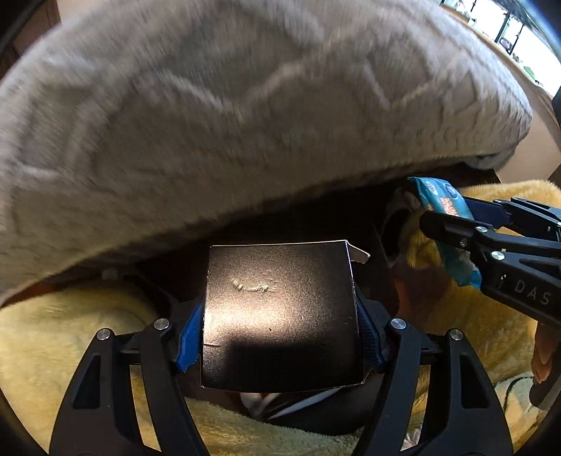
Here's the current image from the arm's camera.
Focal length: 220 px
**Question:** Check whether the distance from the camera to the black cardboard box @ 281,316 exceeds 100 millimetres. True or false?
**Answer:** False

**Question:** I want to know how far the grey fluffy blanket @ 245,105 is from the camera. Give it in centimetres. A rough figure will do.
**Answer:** The distance between the lens and the grey fluffy blanket @ 245,105 is 9 centimetres.

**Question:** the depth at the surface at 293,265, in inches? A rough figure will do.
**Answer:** Measured from the camera, the surface at 293,265 is 4 inches away.

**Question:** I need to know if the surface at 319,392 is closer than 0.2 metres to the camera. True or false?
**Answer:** False

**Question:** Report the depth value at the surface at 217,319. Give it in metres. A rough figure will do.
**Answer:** In this image, the depth of the surface at 217,319 is roughly 0.08 metres.

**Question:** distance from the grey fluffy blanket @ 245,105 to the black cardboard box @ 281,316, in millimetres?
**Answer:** The 3D distance between the grey fluffy blanket @ 245,105 and the black cardboard box @ 281,316 comes to 96 millimetres.

